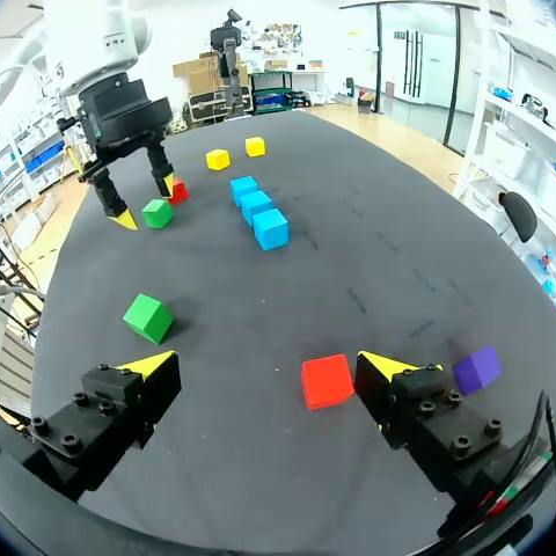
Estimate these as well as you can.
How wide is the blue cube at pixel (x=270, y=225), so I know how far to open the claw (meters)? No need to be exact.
I'd put it at 0.04 m.
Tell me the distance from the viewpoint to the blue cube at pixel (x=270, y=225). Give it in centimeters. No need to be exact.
I'd estimate 25 cm.
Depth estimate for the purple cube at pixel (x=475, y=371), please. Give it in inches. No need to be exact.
It's about 5 in away.
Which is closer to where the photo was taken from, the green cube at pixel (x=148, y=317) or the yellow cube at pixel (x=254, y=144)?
I'd say the green cube.
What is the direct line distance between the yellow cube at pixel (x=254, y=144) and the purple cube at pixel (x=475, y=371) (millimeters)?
The distance is about 482 mm.
